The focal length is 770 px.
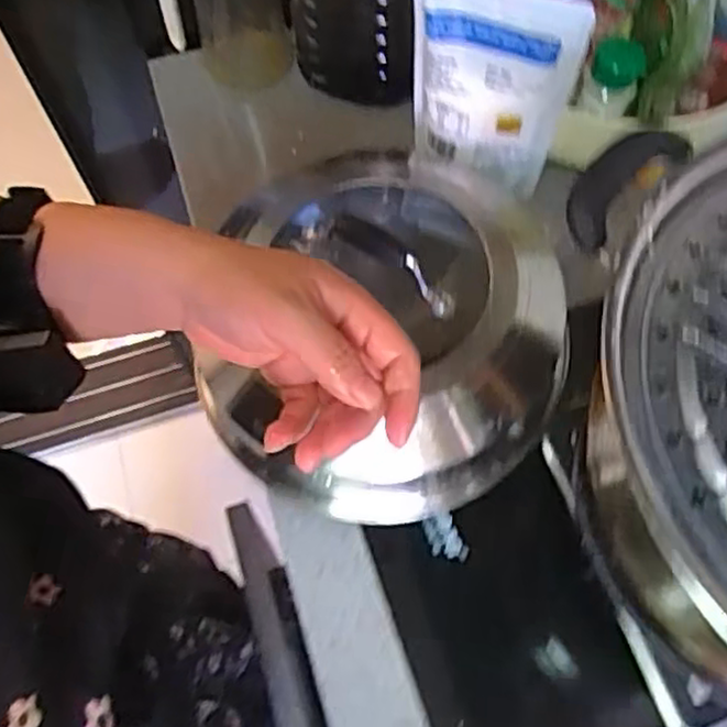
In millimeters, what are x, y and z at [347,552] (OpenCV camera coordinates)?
(-9, 122, 532)

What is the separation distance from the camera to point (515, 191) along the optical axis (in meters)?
0.608

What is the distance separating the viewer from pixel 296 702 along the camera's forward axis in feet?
1.934

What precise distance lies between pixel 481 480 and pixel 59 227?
30.7 cm

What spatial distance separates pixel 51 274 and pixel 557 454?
352mm

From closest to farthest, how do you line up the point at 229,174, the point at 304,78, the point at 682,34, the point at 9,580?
the point at 9,580
the point at 682,34
the point at 304,78
the point at 229,174

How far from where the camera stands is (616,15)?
52.3 cm

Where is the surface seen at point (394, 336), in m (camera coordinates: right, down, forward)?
(0.015, -0.015, 0.368)

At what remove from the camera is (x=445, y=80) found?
535 millimetres

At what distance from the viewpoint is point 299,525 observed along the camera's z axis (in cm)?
54.2

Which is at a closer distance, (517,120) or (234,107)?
(517,120)

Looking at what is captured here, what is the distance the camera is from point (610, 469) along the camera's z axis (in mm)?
453

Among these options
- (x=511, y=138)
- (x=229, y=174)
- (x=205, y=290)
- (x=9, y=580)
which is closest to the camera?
(x=9, y=580)

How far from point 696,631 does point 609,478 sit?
0.101m

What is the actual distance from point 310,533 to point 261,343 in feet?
0.715

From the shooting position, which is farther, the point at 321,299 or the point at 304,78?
the point at 304,78

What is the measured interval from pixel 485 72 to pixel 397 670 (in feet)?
1.308

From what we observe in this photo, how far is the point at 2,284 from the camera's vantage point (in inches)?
14.94

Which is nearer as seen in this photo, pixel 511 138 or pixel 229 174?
pixel 511 138

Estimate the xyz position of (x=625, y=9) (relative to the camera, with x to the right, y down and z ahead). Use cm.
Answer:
(18.7, -25.4, 51.6)

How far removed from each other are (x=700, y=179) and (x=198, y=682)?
0.379m

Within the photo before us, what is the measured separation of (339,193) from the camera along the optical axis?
0.562 m

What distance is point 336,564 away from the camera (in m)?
0.530
